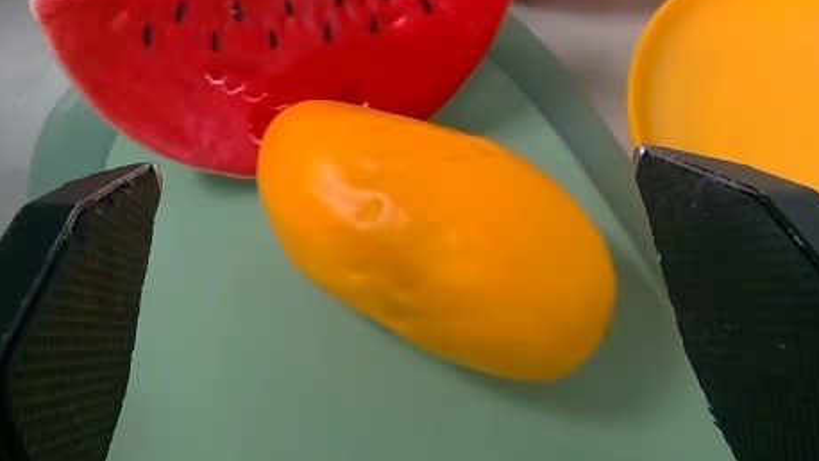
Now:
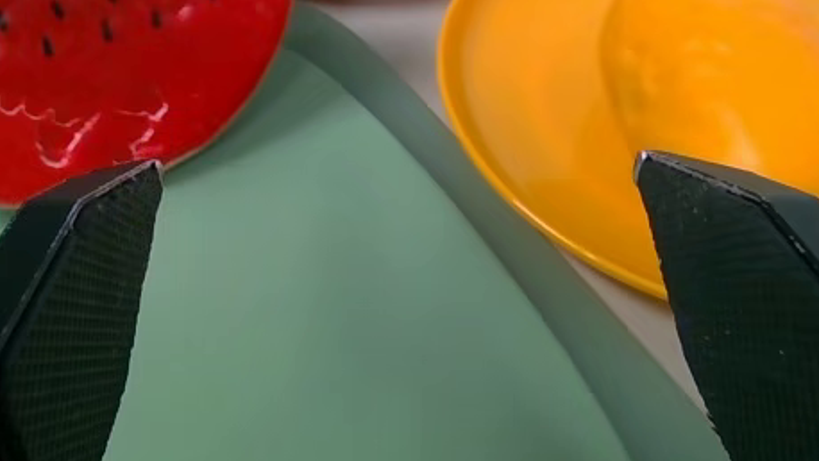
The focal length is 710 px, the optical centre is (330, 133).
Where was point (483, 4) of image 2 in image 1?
[679, 35]
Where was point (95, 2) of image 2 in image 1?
[322, 2]
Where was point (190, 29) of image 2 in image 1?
[403, 38]
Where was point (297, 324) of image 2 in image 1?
hidden
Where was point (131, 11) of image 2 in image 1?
[352, 13]
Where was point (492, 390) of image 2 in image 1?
[646, 426]
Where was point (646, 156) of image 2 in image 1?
on the gripper
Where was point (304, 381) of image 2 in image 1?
[472, 382]
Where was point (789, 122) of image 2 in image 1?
out of view
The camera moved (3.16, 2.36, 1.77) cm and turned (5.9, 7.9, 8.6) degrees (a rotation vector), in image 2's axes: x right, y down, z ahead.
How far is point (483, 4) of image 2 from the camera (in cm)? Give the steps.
In image 1: (679, 35)
Lens distortion: small
Without the rotation = (679, 35) rotated by (-5.9, -7.9, -8.6) degrees = (550, 71)
Shift in x = 550 − 483 = 67 px
Pixels from centre = 550 − 330 = 220 px
Depth = (focal length × move right − pixels from centre × move ahead) / shift = (710 × 3.16 − 220 × 1.77) / 67 = (2243.6 − 389.4) / 67 = 1854.2 / 67 = 27.7 cm
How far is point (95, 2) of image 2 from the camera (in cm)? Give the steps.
In image 1: (322, 2)
Lens distortion: small
Without the rotation = (322, 2) rotated by (-5.9, -7.9, -8.6) degrees = (210, 85)
Shift in x = 210 − 95 = 115 px
Pixels from centre = 210 − 330 = -120 px
Depth = (focal length × move right − pixels from centre × move ahead) / shift = (710 × 3.16 − (-120) × 1.77) / 115 = (2243.6 − (-212.4)) / 115 = 2456 / 115 = 21.4 cm
